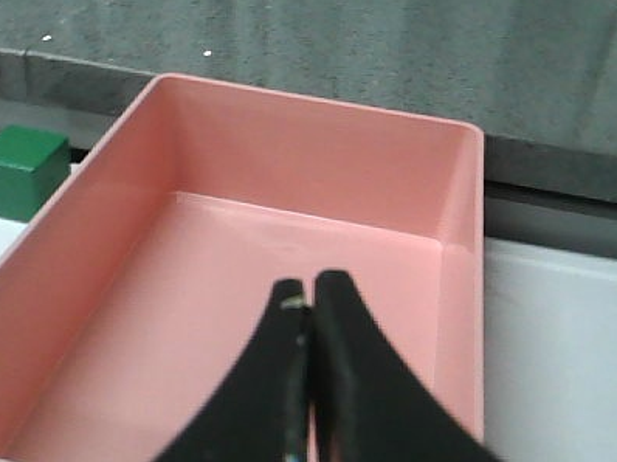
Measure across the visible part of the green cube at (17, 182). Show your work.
Physical span ≈ 6.9 cm
Edge pixels: (11, 219), (27, 127)
Apparent span = √((27 − 11)² + (219 − 127)²) = 93 px
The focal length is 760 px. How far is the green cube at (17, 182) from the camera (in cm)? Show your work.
Distance from the camera = focal length × physical span / apparent span = 760 × 6.9 / 93 = 56.4 cm
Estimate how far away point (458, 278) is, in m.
0.46
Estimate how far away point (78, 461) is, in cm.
39.2
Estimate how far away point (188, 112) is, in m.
0.56
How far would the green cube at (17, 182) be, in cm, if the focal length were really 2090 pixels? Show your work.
Distance from the camera = focal length × physical span / apparent span = 2090 × 6.9 / 93 = 155.1 cm
